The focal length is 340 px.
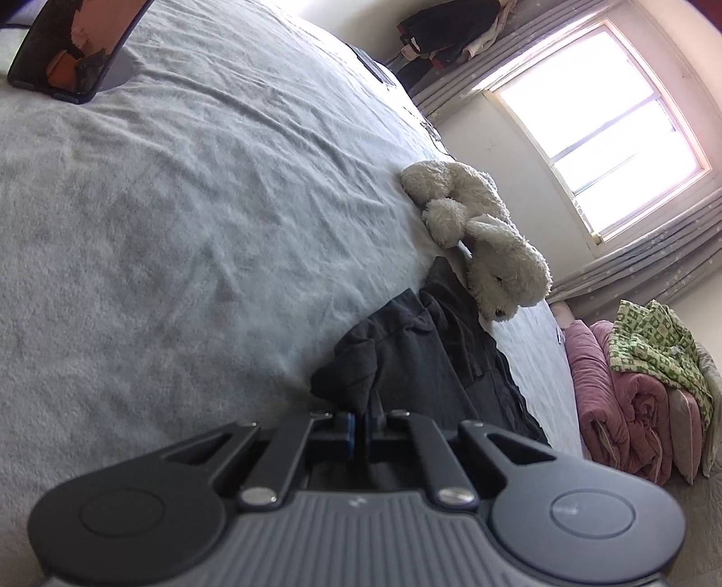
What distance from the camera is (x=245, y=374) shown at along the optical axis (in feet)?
0.43

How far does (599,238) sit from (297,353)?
2.52 meters

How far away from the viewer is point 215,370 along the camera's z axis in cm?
12.3

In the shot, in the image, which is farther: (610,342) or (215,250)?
(610,342)

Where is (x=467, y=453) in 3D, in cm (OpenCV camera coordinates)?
(3.0, 3.6, 8.3)

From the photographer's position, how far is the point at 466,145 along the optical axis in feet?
6.79

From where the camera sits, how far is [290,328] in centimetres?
16.4

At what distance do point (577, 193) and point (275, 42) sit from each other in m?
2.39

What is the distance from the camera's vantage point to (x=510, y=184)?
2.04 m

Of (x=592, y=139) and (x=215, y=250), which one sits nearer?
(x=215, y=250)

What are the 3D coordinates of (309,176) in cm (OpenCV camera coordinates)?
(-3.6, -11.0, 24.5)

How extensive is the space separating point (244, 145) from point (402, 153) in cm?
40.7

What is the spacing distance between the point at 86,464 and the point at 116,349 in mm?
42

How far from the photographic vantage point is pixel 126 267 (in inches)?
4.30

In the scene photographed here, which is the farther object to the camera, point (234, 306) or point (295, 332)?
point (295, 332)

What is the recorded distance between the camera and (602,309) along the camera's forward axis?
188.7cm

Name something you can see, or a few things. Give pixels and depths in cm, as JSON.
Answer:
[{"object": "white plush dog", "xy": [492, 244], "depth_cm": 39.4}, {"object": "dark grey cotton garment", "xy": [419, 361], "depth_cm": 21.0}]

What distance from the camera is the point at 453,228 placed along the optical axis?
1.326 feet
